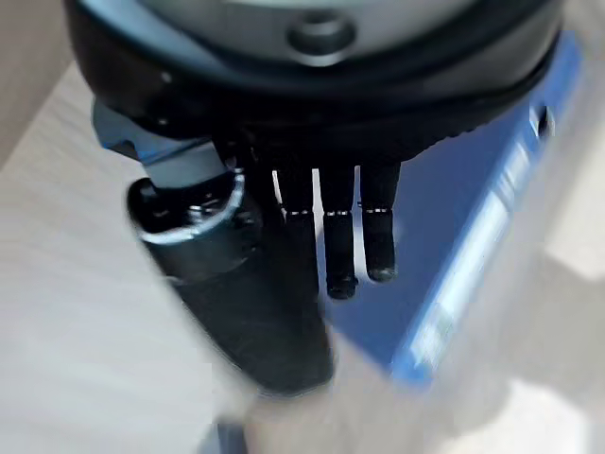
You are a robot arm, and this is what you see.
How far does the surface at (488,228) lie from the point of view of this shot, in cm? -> 23.0 cm, roughly.
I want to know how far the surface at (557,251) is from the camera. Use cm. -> Approximately 19.3 cm.
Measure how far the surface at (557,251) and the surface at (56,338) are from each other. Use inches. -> approx 19.1 in
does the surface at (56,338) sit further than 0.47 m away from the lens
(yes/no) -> No
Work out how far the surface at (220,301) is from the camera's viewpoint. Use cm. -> Roughly 6.6 cm from the viewpoint.
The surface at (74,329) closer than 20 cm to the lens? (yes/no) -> No
